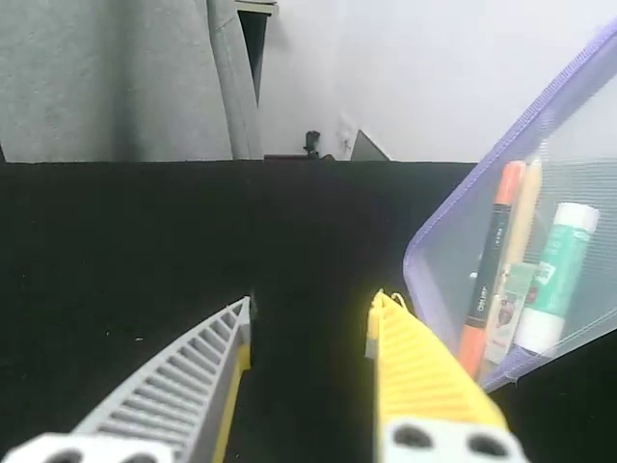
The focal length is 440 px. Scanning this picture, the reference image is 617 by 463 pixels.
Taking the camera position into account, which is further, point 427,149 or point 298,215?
point 427,149

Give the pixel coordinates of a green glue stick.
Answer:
(559, 275)

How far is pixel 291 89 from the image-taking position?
5.605 ft

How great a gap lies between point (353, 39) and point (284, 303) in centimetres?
128.1

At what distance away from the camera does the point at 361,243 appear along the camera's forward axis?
39.6 cm

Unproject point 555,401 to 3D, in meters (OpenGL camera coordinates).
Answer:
(0.168, -0.115, -0.287)

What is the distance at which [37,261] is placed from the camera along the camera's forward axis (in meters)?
0.32

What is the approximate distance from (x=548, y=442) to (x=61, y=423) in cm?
27.8

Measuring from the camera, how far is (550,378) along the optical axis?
0.30m

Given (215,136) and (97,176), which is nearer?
(97,176)

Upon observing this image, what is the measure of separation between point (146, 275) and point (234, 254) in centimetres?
7.0

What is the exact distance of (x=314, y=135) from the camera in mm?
1742

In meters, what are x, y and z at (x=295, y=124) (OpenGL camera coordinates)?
(-0.013, 0.408, -1.777)

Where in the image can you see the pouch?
(569,184)

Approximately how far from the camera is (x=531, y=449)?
25.8 cm

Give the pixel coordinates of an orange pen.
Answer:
(492, 271)

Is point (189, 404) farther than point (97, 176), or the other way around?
point (97, 176)

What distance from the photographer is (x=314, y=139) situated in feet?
5.73

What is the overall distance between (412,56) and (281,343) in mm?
1065

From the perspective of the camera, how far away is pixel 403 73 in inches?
47.61
